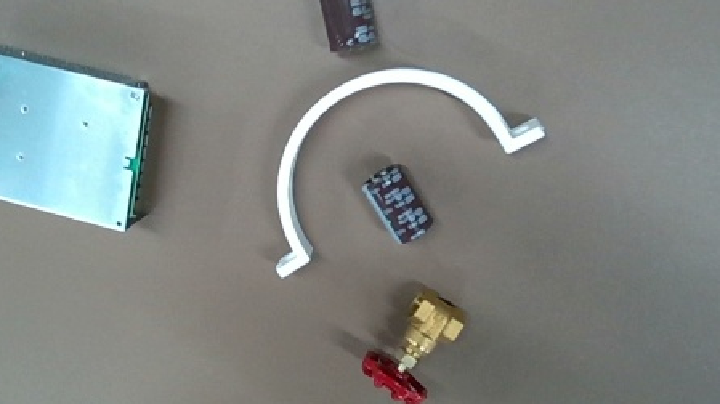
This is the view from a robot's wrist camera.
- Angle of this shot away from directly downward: 16 degrees
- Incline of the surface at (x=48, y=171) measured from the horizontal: 1 degree
